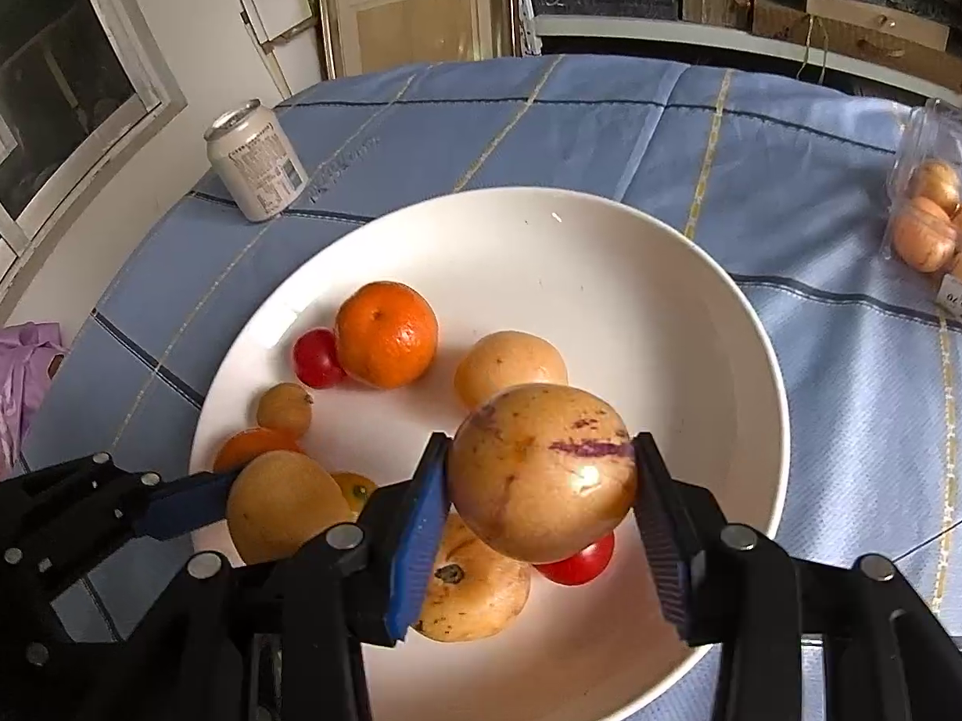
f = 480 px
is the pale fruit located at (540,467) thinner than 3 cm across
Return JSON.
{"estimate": false}
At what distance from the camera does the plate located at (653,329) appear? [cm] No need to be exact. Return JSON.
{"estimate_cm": 21}
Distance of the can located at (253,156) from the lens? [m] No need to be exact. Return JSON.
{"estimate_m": 0.30}
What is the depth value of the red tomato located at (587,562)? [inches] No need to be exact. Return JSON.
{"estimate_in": 5}
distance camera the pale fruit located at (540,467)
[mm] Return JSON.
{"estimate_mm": 95}
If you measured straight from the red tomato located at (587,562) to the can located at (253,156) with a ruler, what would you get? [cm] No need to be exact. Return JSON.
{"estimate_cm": 35}
